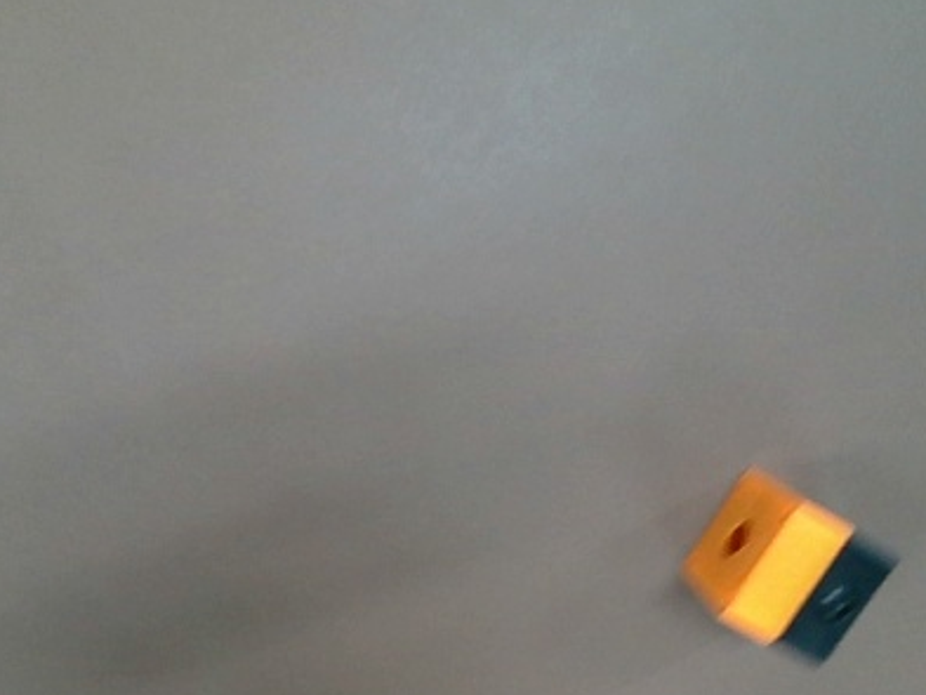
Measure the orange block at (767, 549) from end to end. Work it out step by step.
True span ≈ 7.7 cm
Endpoints: (721, 619), (802, 497)
Span in pixels = √((802 − 721)² + (619 − 497)²) = 146 px
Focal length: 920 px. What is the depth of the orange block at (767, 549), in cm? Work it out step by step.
Distance = focal length × true span / span in pixels = 920 × 7.7 / 146 = 48.5 cm
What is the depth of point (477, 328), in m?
0.52
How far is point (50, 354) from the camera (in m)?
0.52
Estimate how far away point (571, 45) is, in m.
0.48
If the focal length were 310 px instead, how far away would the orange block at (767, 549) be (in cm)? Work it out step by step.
Distance = focal length × true span / span in pixels = 310 × 7.7 / 146 = 16.3 cm
